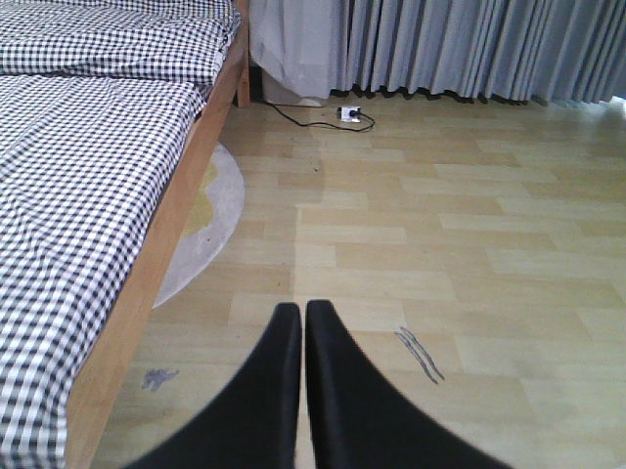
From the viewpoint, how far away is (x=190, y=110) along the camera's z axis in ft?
4.377

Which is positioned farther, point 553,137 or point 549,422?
point 553,137

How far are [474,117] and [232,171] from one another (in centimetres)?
135.8

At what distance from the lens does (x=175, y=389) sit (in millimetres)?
1141

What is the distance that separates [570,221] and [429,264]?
636 mm

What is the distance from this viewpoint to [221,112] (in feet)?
5.743

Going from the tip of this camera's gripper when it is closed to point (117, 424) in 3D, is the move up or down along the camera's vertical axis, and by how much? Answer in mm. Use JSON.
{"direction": "down", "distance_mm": 429}

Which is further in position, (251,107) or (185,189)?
(251,107)

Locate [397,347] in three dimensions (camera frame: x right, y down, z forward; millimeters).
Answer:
(249, 353, 1281)

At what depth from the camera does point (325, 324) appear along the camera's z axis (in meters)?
0.105

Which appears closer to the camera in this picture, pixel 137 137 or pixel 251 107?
pixel 137 137

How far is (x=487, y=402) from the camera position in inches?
45.61

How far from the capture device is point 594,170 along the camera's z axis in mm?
2120

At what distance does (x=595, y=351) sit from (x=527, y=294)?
0.231 metres

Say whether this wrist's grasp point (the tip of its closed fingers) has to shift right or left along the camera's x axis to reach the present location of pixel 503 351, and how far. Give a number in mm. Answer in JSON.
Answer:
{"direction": "right", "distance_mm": 525}

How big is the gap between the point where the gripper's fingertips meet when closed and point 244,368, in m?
0.037

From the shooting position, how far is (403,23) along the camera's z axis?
2483 millimetres

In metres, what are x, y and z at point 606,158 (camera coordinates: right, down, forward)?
(1.372, -0.246, 2.215)

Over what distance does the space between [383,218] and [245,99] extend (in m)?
1.128

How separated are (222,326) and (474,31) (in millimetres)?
2018

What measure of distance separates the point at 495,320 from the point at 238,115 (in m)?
1.593

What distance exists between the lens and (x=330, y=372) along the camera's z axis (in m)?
0.085

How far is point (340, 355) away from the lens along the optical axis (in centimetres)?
9.1

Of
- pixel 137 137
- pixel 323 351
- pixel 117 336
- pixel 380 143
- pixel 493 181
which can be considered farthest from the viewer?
pixel 380 143

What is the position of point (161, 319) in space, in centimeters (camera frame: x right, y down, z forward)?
(-37.9, 28.8, 131.2)

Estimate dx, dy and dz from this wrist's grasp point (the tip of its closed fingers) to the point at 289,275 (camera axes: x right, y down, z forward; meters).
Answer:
(-0.042, 0.160, 1.369)

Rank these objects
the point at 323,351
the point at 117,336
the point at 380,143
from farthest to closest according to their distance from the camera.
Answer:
the point at 380,143 → the point at 117,336 → the point at 323,351
